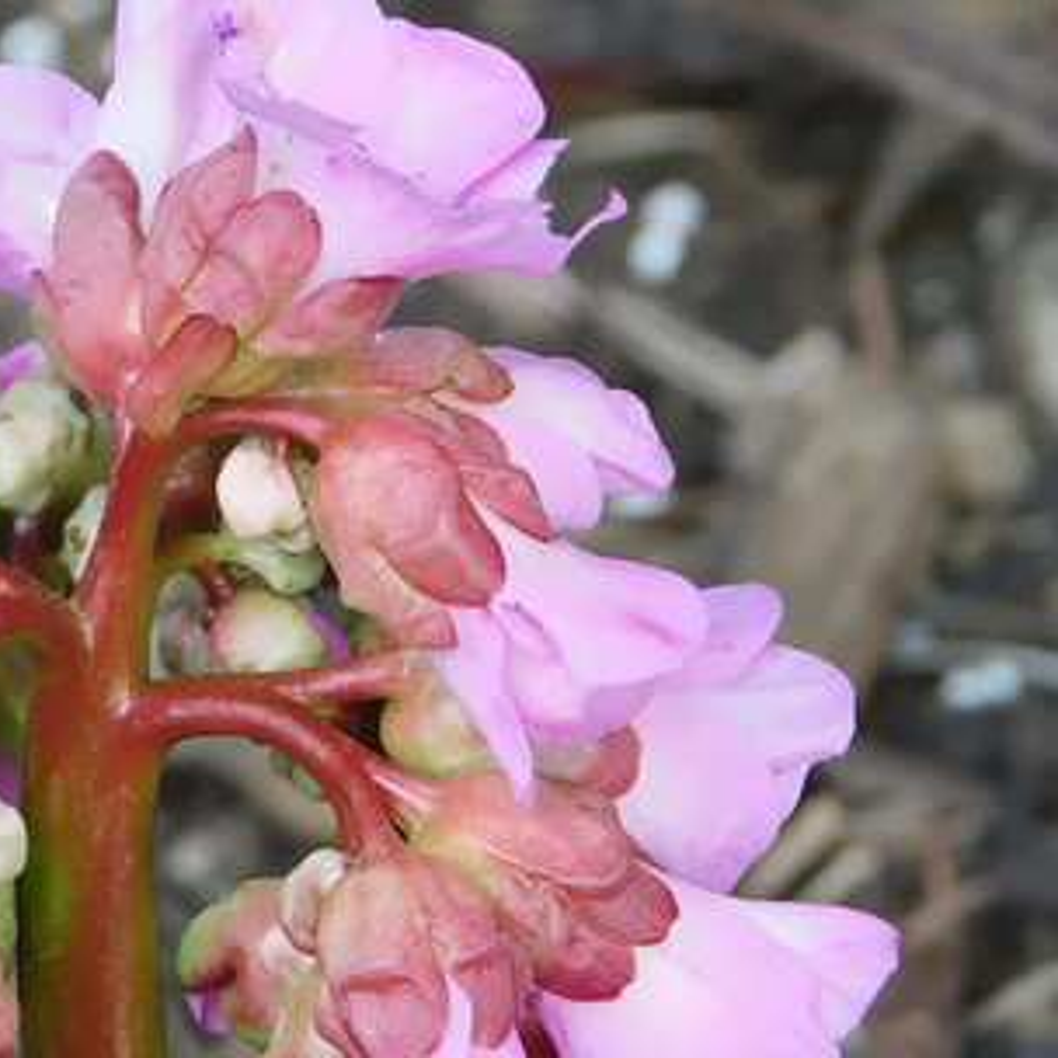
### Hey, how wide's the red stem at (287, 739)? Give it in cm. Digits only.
0.2

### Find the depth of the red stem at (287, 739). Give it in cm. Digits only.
26.6

